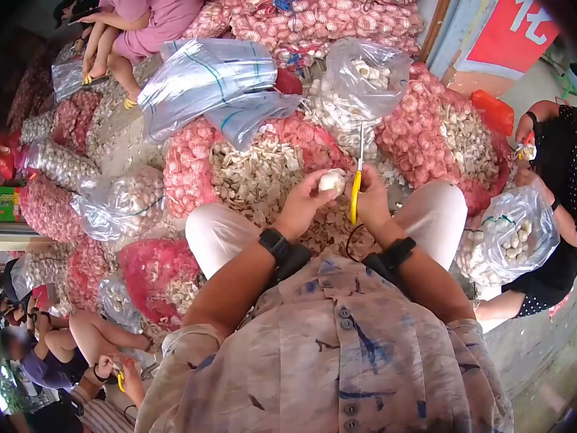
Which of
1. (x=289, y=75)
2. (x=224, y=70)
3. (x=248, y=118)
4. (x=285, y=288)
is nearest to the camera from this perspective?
(x=285, y=288)

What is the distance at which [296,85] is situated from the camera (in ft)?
2.91

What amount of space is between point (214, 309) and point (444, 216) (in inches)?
17.64

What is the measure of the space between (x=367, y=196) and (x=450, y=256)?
231 millimetres

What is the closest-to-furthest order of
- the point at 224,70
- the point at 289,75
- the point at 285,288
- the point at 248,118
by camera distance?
the point at 285,288 → the point at 248,118 → the point at 224,70 → the point at 289,75

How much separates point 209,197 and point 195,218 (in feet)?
0.92

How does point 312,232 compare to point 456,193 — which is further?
point 312,232

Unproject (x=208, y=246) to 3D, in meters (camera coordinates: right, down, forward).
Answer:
(-0.173, 0.064, 0.459)

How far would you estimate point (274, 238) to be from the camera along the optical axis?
14.89 inches

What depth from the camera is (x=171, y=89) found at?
78.9 cm

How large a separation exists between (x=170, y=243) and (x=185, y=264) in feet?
0.60

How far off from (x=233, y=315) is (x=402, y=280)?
0.29 m

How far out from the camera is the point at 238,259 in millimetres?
352

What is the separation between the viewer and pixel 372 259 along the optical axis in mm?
374

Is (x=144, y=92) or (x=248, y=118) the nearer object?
(x=248, y=118)

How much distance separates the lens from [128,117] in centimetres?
111.6

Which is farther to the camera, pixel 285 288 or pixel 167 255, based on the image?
pixel 167 255

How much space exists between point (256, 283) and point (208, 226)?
0.636ft

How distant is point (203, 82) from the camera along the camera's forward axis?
78.1 centimetres

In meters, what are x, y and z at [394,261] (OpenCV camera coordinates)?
(0.187, 0.077, 0.354)

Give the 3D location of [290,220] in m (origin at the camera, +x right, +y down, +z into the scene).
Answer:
(0.004, 0.007, 0.401)

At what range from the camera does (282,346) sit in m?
0.17

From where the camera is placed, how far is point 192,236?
47.5cm
